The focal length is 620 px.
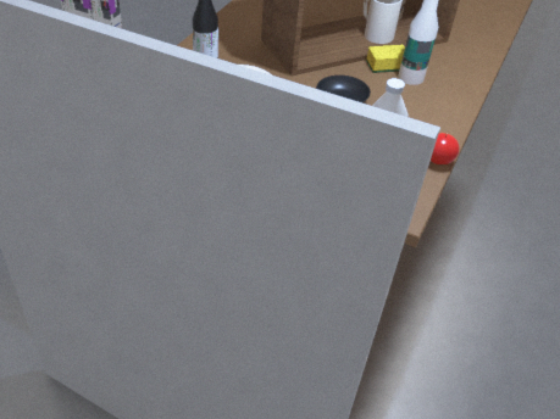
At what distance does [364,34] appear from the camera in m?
1.630

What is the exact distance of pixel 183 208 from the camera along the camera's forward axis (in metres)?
0.854

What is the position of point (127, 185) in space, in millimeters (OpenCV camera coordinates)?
(-223, -35, 881)

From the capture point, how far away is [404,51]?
1.470 metres

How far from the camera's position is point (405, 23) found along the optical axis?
5.520 feet

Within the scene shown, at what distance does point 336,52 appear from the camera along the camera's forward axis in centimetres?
155.9

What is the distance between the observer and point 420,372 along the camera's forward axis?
5.613ft

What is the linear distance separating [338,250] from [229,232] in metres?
0.158

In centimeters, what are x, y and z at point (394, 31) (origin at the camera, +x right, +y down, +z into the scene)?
(28.7, -45.5, 159.8)

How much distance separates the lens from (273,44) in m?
1.542

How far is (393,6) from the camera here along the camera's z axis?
153.3 cm

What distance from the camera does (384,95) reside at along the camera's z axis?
44.59 inches

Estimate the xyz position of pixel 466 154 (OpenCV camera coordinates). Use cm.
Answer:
(67.9, -20.7, 237.5)
